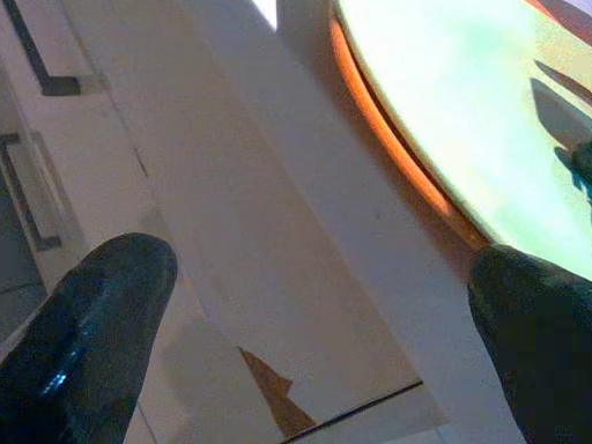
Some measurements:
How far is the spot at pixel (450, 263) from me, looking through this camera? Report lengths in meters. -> about 0.13 meters
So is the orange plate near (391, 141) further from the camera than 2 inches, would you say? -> yep
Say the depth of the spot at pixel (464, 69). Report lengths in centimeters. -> about 18 centimeters
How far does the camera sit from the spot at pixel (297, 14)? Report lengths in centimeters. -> about 17 centimeters
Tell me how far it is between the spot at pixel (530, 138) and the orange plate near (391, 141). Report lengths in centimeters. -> about 8 centimeters
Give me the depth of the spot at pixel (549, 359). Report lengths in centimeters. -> about 8 centimeters
